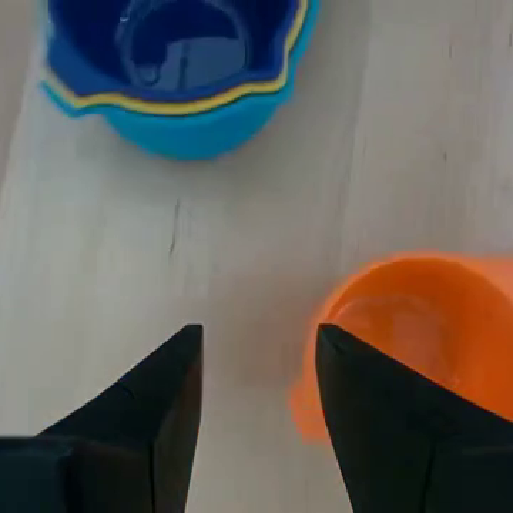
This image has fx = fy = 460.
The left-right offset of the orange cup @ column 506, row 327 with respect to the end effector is 8.1 centimetres to the right.
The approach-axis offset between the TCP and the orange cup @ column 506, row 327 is 3.2 centimetres.
